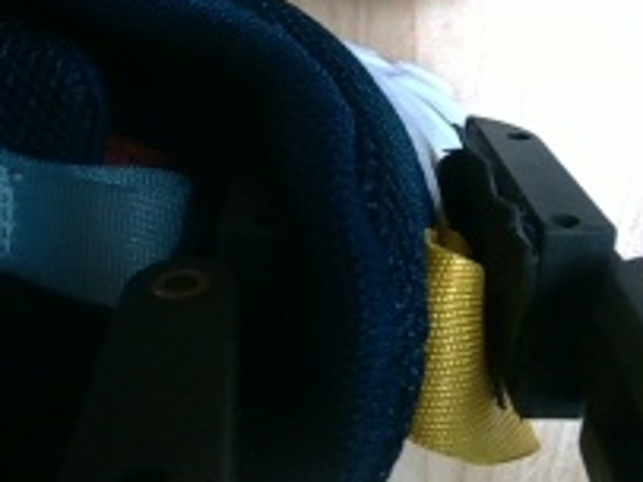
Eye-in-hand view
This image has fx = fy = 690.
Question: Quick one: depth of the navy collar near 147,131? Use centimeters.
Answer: 9.0 cm.

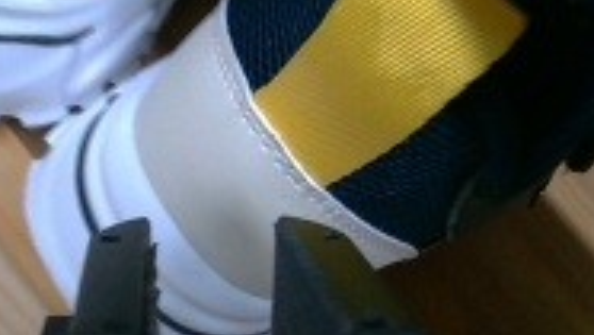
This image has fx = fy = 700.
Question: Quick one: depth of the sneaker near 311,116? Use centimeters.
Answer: 12.8 cm.

